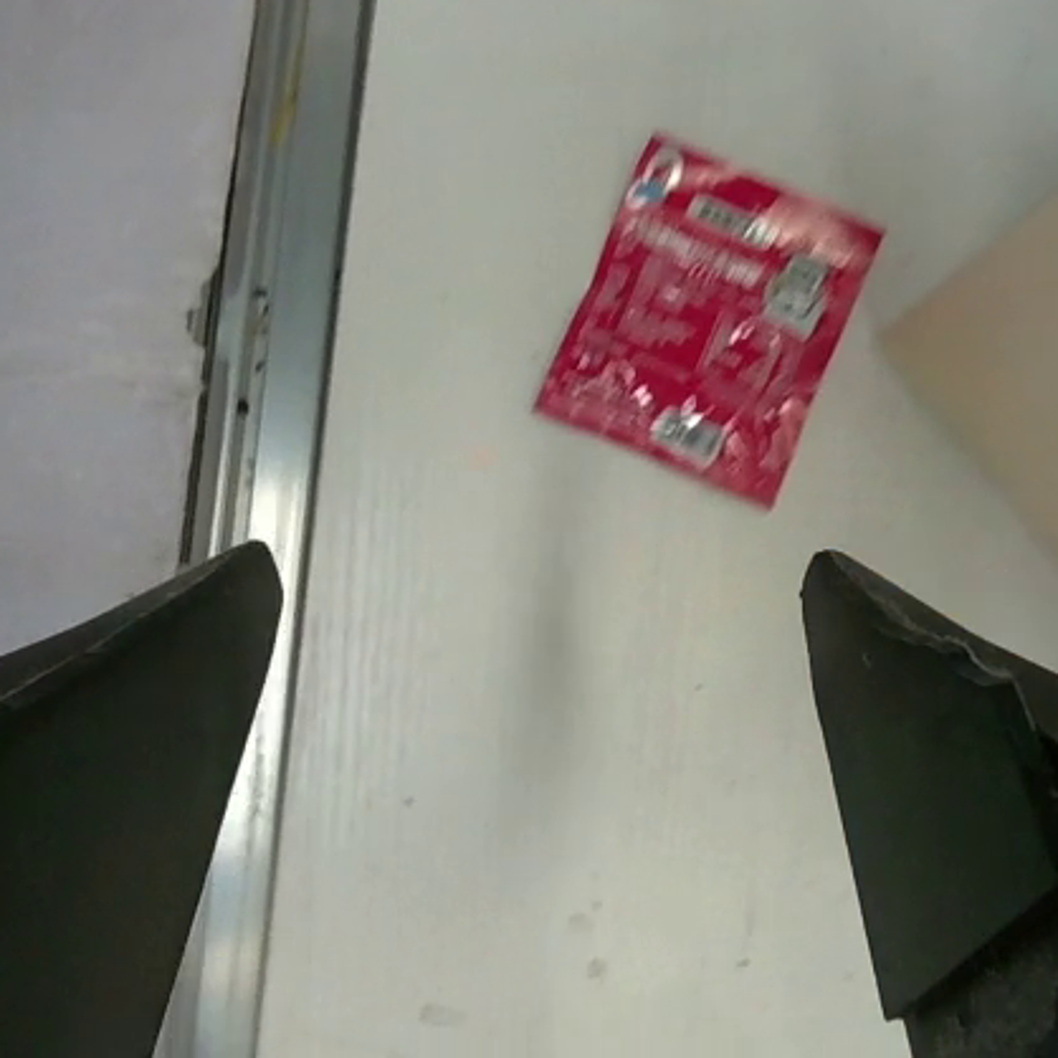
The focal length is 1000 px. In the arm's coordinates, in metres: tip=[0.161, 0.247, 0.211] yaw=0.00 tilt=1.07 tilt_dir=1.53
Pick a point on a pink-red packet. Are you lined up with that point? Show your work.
Pink-red packet: at (712, 315)
Going straight down, the gripper lands at: (516, 617)
Gap right in the picture ~ 0.065 m
Gap up in the picture ~ 0.104 m
Picture right, in the arm's axes = (cos(yaw), sin(yaw)) = (cos(0.00), sin(0.00)) = (1.000, 0.000)
Picture up, in the arm's axes = (-sin(yaw), cos(yaw)) = (0.000, 1.000)
Move = gap right * picture right + gap up * picture up = 0.065 * (1.000, 0.000) + 0.104 * (0.000, 1.000) = (0.065, 0.104) m
Target = tip + move = (0.161, 0.247) + (0.065, 0.104) = (0.226, 0.351) m
Length of the move = sqrt(0.065**2 + 0.104**2) = 0.123 m
Lined up (within 0.02 m)? 0.123 >= 0.02, so no
